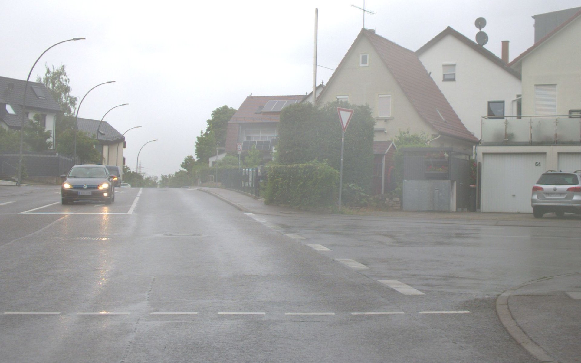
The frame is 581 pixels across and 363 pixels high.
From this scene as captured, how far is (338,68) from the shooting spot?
63.0 metres

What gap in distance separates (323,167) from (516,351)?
23.8 meters

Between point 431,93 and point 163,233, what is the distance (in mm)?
44160

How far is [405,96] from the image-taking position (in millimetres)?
60991

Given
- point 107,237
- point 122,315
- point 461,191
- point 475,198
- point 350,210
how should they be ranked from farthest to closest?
1. point 475,198
2. point 461,191
3. point 350,210
4. point 107,237
5. point 122,315

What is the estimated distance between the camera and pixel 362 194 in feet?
123

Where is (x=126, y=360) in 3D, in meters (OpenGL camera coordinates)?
(-1.28, -1.43, -8.18)

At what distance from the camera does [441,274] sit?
14.8 meters

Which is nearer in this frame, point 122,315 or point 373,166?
point 122,315

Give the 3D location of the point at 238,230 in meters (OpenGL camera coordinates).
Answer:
(-1.17, -1.20, -24.06)

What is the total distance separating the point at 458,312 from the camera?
11.0 meters

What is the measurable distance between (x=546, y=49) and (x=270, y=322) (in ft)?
118

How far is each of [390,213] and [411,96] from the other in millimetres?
29355

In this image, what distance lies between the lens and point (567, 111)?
43217 millimetres

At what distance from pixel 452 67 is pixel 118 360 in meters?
66.3

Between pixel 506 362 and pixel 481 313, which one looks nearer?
pixel 506 362

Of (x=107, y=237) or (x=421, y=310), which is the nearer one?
(x=421, y=310)

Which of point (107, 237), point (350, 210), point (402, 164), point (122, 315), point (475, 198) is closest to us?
point (122, 315)

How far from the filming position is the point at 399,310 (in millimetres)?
11089

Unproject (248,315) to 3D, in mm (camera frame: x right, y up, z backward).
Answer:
(-406, -1397, -10587)

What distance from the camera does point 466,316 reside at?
10583 millimetres

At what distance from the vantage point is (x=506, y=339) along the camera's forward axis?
9.14 meters

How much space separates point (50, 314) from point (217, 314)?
1687 millimetres
